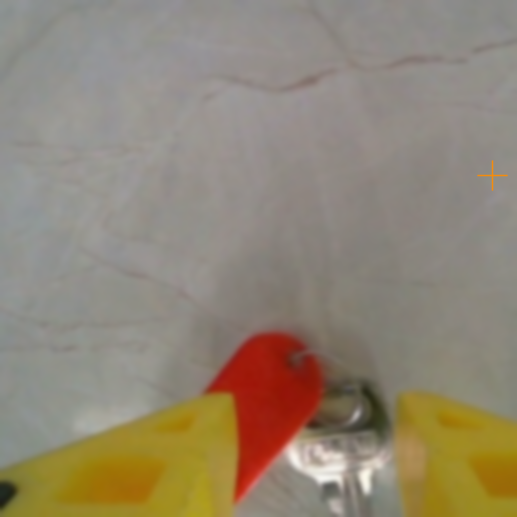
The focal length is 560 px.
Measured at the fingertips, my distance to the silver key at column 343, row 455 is 3.8 cm.
